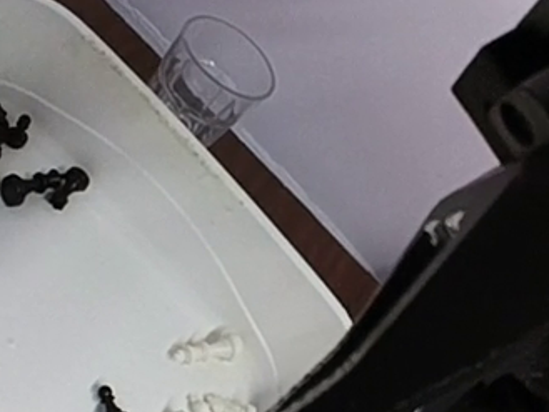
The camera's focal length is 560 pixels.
How far does the surface at (234, 55) lie from the point of view of this shot? Tell me briefly.
Answer: About 437 millimeters.
Would you say the surface at (194, 187) lies more than 200 millimeters from where the camera is? (yes/no)
Answer: yes
Could you estimate how far the surface at (59, 150) is from the camera? Tell me briefly.
Answer: Looks like 362 millimeters.
What depth does the camera see the surface at (5, 364) at? Answer in a sentence.
Answer: I'd estimate 267 millimeters.
Could you tell me how far apart the surface at (34, 214) and the surface at (436, 362) really are? Tell me briefly.
Answer: Looks like 308 millimeters.
